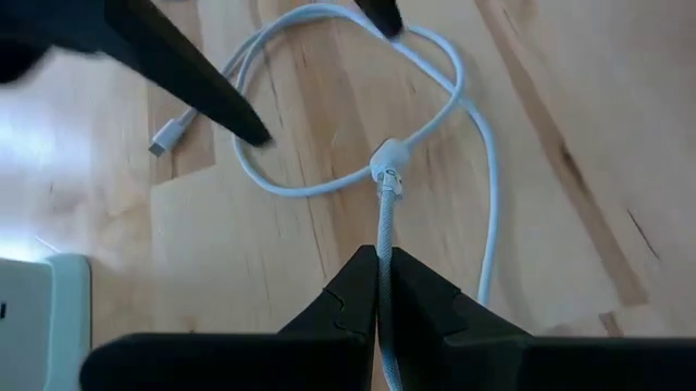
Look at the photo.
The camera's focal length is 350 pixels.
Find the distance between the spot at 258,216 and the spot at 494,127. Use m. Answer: 0.128 m
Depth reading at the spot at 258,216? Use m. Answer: 0.186 m
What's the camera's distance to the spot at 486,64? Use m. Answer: 0.184 m
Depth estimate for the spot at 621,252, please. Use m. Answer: 0.143 m
